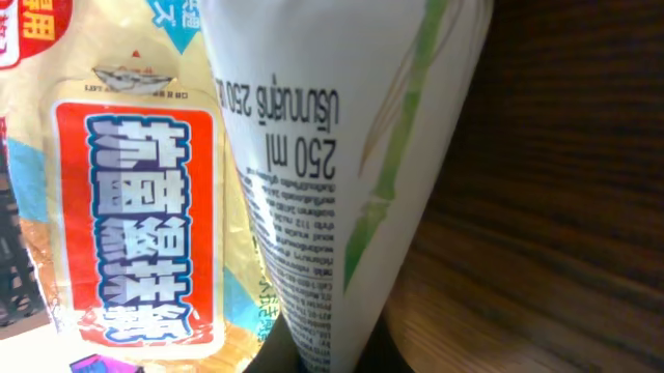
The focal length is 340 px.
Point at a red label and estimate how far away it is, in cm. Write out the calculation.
Position in the image: (137, 150)
Edges: (63, 225), (212, 221)
Size in pixels = √((212 - 63)² + (225 - 221)²) = 149 px
Physical size ≈ 4.3 cm
Distance = focal length · physical size / size in pixels = 340 · 4.3 / 149 = 9.8 cm
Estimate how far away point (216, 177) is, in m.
0.106
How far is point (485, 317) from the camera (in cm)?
8.4
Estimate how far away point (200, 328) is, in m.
0.117
